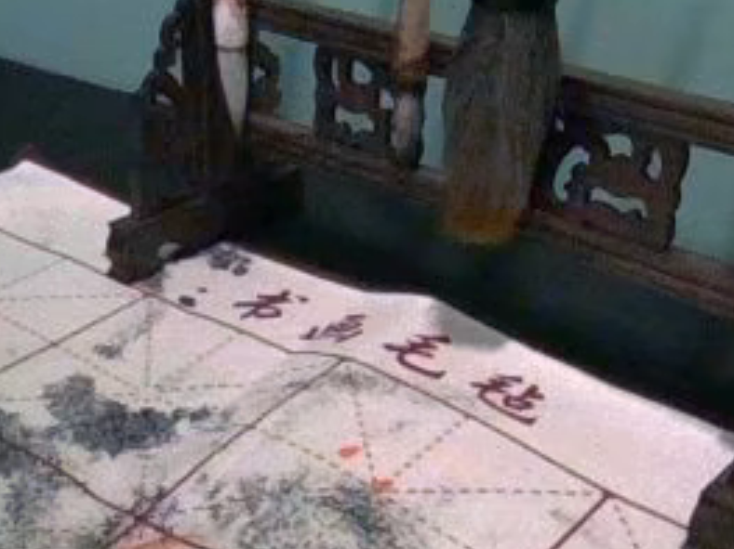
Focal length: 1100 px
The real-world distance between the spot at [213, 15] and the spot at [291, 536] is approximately 20.8 cm.
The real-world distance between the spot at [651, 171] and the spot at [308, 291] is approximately 14.7 cm.
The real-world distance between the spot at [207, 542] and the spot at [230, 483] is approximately 2.5 cm.
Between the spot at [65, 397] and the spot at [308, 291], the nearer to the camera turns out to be the spot at [65, 397].
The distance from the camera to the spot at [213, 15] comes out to 41.7 cm.
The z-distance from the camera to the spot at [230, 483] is 32.3 cm.
